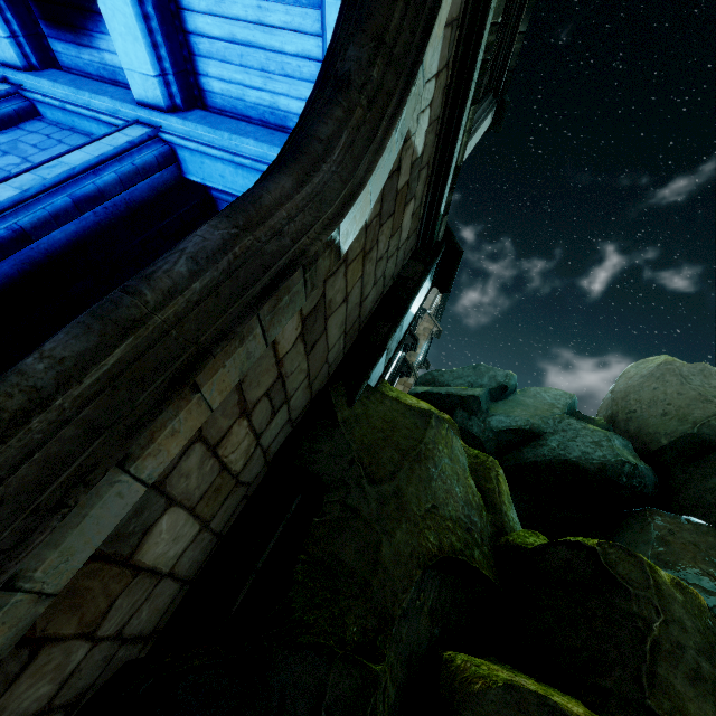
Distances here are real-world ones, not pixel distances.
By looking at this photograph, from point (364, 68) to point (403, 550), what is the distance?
3248 mm

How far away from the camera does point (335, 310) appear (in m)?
3.06

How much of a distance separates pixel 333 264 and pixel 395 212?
1.41m

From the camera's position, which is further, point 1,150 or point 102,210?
point 1,150

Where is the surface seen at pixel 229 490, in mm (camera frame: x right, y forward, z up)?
(-906, 2531, -937)

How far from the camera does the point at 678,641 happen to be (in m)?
2.28

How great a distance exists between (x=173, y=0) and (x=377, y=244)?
445 cm

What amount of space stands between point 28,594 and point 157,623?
149 cm

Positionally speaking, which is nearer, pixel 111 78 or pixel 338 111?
pixel 338 111

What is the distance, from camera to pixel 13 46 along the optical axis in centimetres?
577

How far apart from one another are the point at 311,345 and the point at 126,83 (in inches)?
248

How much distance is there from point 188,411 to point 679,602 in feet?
11.4

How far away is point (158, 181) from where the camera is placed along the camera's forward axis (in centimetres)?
534

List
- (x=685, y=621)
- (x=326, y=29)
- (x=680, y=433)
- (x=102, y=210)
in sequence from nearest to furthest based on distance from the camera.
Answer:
(x=685, y=621), (x=326, y=29), (x=102, y=210), (x=680, y=433)

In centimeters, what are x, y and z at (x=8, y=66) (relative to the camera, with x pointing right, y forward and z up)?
(-594, 608, 495)

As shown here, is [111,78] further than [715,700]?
Yes

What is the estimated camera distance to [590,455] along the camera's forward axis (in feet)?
38.2

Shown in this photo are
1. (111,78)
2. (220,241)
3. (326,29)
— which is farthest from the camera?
(111,78)

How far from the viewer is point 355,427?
329 cm

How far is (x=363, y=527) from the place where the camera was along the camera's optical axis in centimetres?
258

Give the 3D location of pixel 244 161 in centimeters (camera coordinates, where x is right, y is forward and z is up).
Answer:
(-156, 491, 269)

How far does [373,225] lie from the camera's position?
3096mm

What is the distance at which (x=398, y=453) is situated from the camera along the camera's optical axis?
3.24 meters
